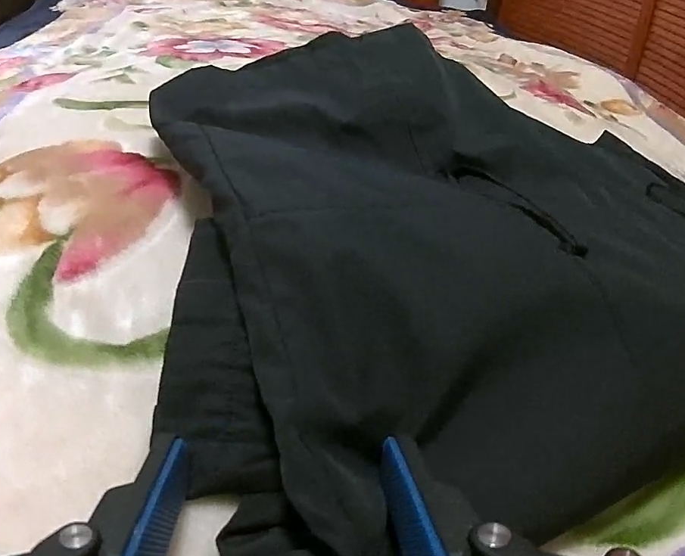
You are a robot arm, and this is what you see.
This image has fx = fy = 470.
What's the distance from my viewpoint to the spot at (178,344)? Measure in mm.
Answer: 135 mm
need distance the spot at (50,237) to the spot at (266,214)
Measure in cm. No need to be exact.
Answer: 12 cm
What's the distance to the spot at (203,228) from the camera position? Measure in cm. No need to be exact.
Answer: 17 cm
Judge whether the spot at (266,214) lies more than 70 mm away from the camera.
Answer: yes
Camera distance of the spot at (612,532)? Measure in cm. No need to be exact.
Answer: 12 cm
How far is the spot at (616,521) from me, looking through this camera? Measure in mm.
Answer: 121 mm
